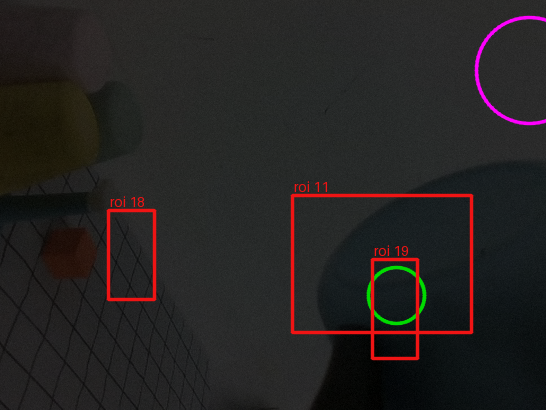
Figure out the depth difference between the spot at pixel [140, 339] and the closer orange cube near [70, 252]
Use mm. About 216 millimeters
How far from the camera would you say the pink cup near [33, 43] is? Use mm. About 523 millimeters
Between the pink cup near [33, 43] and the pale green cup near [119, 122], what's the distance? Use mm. About 90 millimeters
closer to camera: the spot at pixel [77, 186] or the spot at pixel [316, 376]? The spot at pixel [316, 376]
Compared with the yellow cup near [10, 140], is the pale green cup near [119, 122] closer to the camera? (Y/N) N
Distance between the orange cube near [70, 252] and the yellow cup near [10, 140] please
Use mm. About 253 millimeters
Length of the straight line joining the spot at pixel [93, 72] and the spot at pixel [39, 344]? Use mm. About 306 millimeters
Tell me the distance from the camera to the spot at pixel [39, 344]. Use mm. About 708 millimeters
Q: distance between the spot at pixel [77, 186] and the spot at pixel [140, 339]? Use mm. About 241 millimeters
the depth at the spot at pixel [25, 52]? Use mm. About 523 millimeters
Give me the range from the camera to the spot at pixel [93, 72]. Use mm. About 548 millimeters
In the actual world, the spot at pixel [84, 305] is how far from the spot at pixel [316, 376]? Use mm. About 746 millimeters
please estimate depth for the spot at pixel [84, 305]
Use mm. About 801 millimeters
